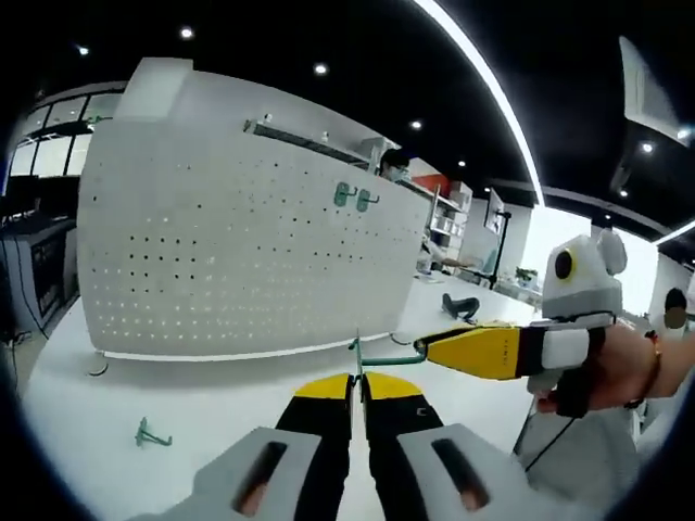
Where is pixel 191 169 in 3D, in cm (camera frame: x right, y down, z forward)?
(-22.0, -13.1, 23.6)

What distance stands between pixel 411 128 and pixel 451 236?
236.5 cm

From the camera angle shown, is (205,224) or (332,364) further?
(332,364)

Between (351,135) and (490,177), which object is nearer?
(351,135)

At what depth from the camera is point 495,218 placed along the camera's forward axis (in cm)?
187.5

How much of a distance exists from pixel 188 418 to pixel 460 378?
0.52 m

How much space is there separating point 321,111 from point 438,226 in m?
2.88

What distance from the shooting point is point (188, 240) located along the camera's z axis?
26.2 cm

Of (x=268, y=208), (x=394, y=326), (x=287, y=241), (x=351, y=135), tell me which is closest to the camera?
(x=268, y=208)

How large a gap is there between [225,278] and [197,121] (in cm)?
265.2

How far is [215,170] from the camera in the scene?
258 mm

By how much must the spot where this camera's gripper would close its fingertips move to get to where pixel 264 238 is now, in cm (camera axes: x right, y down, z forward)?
(-13.4, -9.3, 20.9)

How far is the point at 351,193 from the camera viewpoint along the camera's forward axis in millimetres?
404

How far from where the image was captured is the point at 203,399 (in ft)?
0.77

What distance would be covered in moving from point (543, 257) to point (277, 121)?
5.80 metres

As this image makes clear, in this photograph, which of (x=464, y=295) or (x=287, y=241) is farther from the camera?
(x=464, y=295)

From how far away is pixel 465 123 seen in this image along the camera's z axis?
8.921 feet

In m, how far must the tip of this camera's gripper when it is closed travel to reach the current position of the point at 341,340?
0.39

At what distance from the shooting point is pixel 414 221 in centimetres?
53.2

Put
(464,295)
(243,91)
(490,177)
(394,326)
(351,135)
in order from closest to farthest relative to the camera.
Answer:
(394,326), (464,295), (243,91), (351,135), (490,177)

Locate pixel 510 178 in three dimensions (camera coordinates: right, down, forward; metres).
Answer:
(3.524, -1.952, 3.976)

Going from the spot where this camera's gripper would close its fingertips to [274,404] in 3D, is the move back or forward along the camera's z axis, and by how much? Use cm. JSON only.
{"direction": "forward", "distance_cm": 15.4}

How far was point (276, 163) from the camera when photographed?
30.8 centimetres

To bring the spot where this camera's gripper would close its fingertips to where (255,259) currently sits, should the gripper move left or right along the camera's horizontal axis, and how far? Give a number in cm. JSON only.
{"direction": "left", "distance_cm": 14.9}

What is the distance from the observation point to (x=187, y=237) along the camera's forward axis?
0.26m

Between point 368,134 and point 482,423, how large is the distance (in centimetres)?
375.4

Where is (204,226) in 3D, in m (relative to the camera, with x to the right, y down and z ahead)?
(-0.210, -0.056, 0.272)
